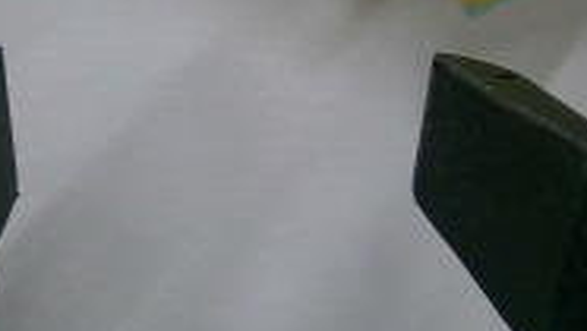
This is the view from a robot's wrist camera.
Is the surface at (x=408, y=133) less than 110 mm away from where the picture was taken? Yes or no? No
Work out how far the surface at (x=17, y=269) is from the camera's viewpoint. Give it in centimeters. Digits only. 13.0
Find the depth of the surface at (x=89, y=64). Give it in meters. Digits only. 0.151
